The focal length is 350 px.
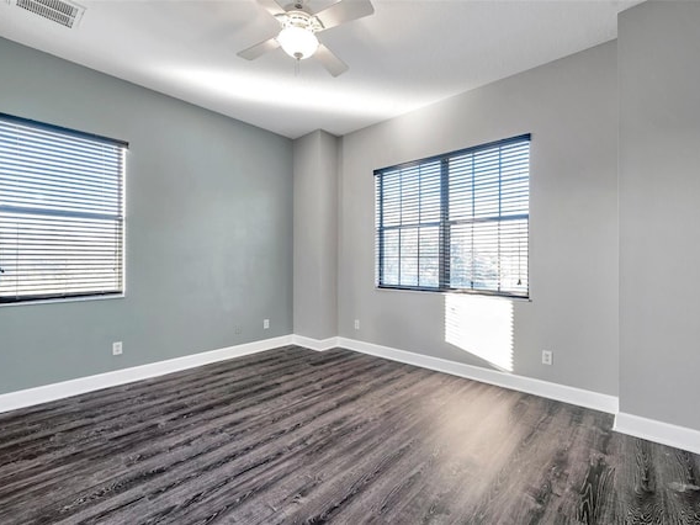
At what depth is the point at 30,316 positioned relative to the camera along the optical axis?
9.76 ft

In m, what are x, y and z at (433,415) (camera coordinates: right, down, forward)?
(0.66, 1.21, 2.72)

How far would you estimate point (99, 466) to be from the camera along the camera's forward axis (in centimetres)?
209

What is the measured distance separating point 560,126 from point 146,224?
13.4 feet

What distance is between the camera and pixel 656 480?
1865 millimetres

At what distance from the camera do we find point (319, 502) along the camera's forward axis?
1749mm

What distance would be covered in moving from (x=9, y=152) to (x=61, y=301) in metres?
1.27

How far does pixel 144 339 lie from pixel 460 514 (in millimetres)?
3334

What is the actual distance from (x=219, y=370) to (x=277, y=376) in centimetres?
72

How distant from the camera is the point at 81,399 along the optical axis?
10.1 feet

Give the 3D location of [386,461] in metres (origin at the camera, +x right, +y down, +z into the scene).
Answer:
(0.22, 1.21, 2.10)

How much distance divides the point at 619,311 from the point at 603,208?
851 mm

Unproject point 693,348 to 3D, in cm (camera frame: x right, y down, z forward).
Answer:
(220, 55, 215)

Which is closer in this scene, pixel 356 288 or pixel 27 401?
pixel 27 401

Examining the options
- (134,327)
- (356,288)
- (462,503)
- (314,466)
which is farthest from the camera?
(356,288)

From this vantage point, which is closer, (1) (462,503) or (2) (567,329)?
(1) (462,503)

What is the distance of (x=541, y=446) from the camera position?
222 centimetres

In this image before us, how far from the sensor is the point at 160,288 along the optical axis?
3767 mm

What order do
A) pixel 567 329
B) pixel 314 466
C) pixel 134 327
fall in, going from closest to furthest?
pixel 314 466, pixel 567 329, pixel 134 327

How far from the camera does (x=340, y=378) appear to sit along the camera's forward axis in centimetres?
359

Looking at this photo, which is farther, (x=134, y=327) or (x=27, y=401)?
(x=134, y=327)

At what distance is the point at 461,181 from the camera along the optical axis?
145 inches

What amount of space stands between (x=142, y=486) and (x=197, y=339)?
7.51ft
